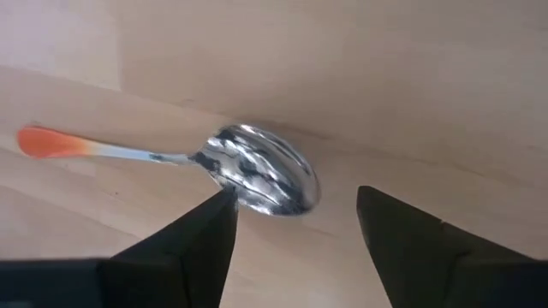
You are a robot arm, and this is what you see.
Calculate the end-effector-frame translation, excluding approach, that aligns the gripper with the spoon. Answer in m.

0.019m left, 0.012m up

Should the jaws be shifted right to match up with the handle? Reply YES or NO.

NO

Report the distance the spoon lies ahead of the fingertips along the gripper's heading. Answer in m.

~0.011m

